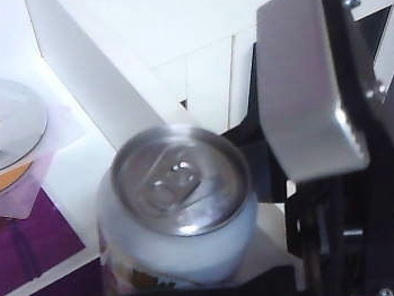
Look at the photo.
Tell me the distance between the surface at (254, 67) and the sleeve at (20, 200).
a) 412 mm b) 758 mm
a
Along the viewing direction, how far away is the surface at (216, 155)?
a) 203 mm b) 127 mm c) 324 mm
a
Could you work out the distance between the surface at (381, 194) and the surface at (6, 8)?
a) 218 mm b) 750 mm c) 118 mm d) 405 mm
d
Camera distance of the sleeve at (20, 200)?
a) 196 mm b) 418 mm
b
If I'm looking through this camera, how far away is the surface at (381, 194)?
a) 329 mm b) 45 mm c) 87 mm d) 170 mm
d
